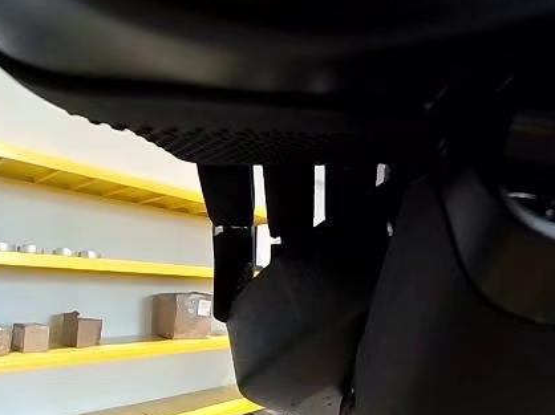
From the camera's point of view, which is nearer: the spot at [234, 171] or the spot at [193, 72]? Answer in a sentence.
Of the spot at [234, 171] and the spot at [193, 72], nearest the camera position is the spot at [193, 72].
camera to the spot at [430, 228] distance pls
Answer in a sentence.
The z-distance from the camera to the spot at [430, 228] is 6.4 centimetres.
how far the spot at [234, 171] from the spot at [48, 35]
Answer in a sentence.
A string stretched from the spot at [234, 171] to the spot at [48, 35] would measure 7.1 centimetres.
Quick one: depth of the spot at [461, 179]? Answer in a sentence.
From the lens, the spot at [461, 179] is about 5.9 centimetres away.
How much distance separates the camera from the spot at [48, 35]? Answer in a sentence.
The photo places the spot at [48, 35] at a depth of 6.3 centimetres.
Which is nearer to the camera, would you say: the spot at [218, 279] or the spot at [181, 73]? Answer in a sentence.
Comparing the spot at [218, 279] with the spot at [181, 73], the nearer to the camera is the spot at [181, 73].
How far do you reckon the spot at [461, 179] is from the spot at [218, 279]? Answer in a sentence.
The real-world distance between the spot at [461, 179] and the spot at [218, 279] is approximately 10.7 centimetres.
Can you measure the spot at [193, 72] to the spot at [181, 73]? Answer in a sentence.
Measured in 3D, the distance from the spot at [193, 72] to the spot at [181, 73] is 0.2 centimetres.
